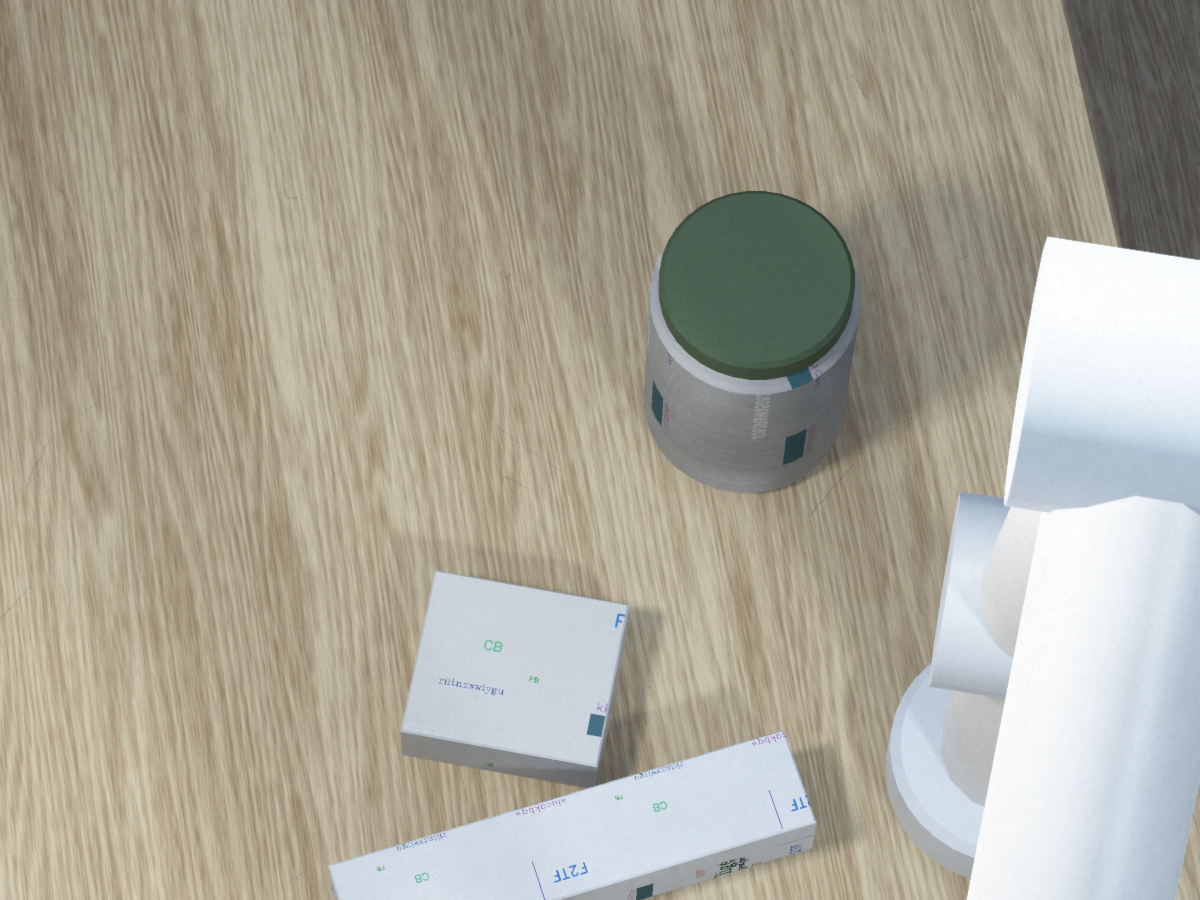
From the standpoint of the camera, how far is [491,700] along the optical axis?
190.9 cm

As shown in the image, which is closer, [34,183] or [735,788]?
[735,788]

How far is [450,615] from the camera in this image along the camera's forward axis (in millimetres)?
1924

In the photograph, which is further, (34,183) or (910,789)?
(34,183)

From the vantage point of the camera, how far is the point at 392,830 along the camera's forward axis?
6.295 feet

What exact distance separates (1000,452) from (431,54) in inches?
12.12

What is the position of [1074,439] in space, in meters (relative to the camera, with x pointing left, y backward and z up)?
(-0.126, -1.244, 0.003)

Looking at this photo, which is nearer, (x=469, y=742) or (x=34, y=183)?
(x=469, y=742)

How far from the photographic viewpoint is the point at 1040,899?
1283 mm

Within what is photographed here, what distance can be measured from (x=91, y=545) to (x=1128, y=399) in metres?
0.809

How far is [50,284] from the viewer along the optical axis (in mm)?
2012

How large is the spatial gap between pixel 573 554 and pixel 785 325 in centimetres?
16.1

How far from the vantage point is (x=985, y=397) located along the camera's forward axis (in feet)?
6.554

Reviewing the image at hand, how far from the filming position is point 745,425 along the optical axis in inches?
75.04

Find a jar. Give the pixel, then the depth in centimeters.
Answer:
[750,341], 186.4 centimeters

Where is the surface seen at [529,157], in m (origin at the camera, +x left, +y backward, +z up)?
(0.031, -2.039, 0.127)

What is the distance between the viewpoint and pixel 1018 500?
1.267m

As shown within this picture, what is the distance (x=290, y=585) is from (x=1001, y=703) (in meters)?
0.336
